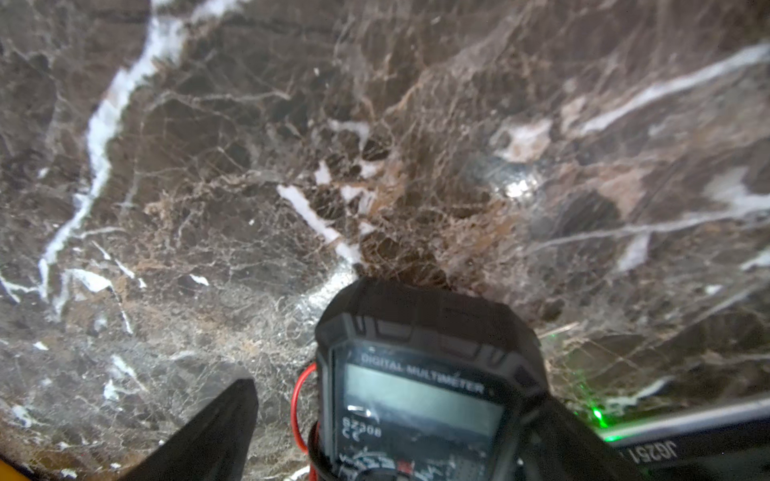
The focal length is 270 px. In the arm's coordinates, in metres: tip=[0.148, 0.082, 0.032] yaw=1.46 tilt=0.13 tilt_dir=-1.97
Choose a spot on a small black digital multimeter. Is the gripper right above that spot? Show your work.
Small black digital multimeter: at (420, 399)
Spot straight below the gripper: (383, 394)
Error right in the picture ≈ 0.012 m
Error up in the picture ≈ 0.013 m
Picture right, in the arm's axes = (cos(yaw), sin(yaw)) = (cos(1.46), sin(1.46)) = (0.111, 0.994)
Picture up, in the arm's axes = (-sin(yaw), cos(yaw)) = (-0.994, 0.111)
Move = error right × picture right + error up × picture up = 0.012 × (0.111, 0.994) + 0.013 × (-0.994, 0.111) = (-0.012, 0.013) m
New position = tip + move = (0.148, 0.082) + (-0.012, 0.013) = (0.136, 0.095) m
Length of the move = √((-0.012)² + 0.013²) = 0.018 m
Lined up (within 0.02 m)? 0.018 < 0.02, so yes
